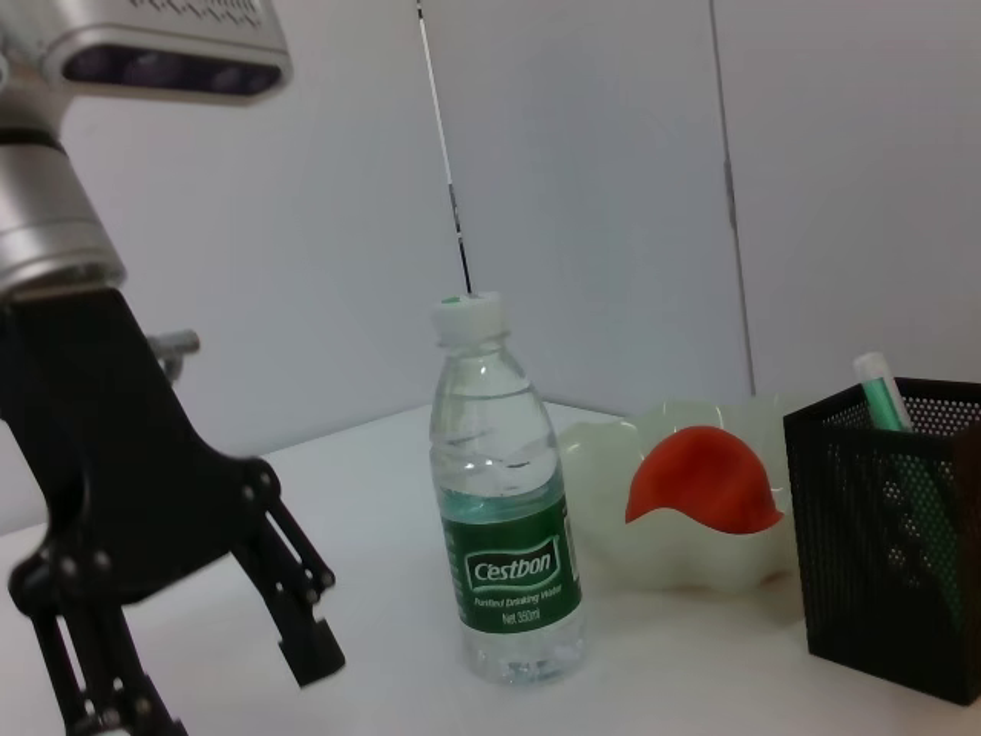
Input: How much does the bottle at (x=503, y=520) measure along its longest side (mm)? Roughly is fine. Number only.
Output: 177
Input: Give your best guess for how wide the bottle at (x=503, y=520) is. Give it in mm. Roughly is fine. Number only.
Output: 57
Input: The bottle at (x=503, y=520) or the orange at (x=699, y=480): which one is nearer the camera?
Output: bottle
Input: How far is the orange at (x=699, y=480) located from the bottle at (x=503, y=520) (mm)? Roughly is fine. Number only.
Output: 142
